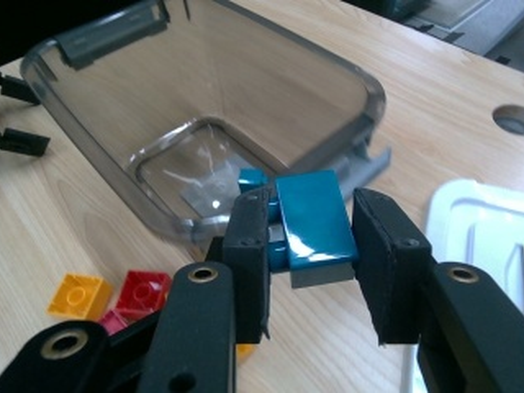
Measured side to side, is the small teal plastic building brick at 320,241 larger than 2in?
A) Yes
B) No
B) No
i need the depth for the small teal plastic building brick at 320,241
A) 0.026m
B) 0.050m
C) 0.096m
C) 0.096m
